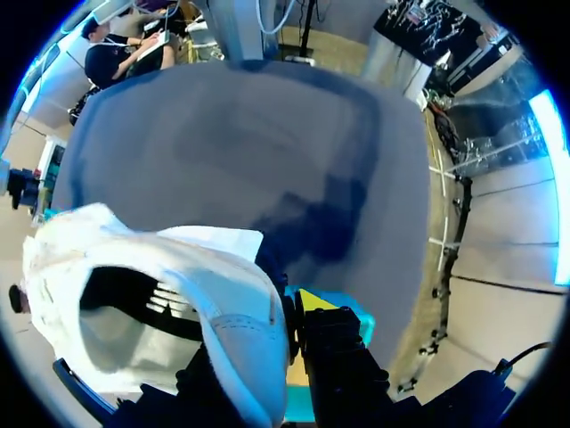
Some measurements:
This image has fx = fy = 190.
How far is the spot at (294,115) from me, looking through this camera?
Answer:
About 43.7 cm
Range to the spot at (402,319)?
Answer:
About 39.7 cm
please estimate depth for the spot at (424,175)
Answer:
About 43.9 cm
Is the camera more than 83 cm away from the spot at (244,217)? Reply YES or NO.
Answer:
NO
What's the depth to the spot at (277,212)?
Answer:
About 41.4 cm
What's the distance to the spot at (135,185) from the camera position?
Answer:
About 41.2 cm
Camera-to-spot at (300,250) range?
Answer:
About 40.8 cm
Now find how far the spot at (294,115) is from the spot at (244,217).
Answer:
About 28.8 cm
